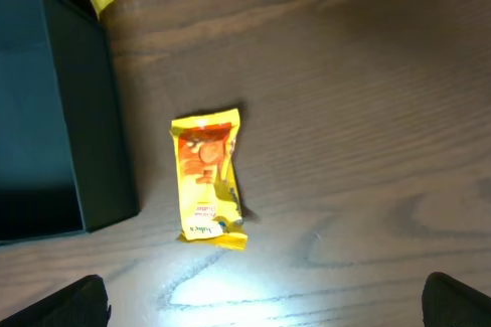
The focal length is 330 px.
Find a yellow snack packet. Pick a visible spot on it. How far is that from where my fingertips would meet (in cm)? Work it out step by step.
Where the fingertips would meet: at (258, 299), depth ≈ 9.5 cm
Yellow snack packet: at (203, 134), depth ≈ 28.1 cm
Ahead = object depth - fingertip depth = 28.1 - 9.5 = 18.6 cm
Right of the fingertips ≈ -4.8 cm
Down from the fingertips ≈ -7.4 cm
Distance = √(ahead² + right² + down²) = √(18.6² + (-4.8)² + (-7.4)²) = 20.6 cm
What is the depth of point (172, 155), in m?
0.306
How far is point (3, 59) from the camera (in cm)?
31.4
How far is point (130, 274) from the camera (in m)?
0.319
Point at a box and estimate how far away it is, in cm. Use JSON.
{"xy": [37, 170], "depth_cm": 31.8}
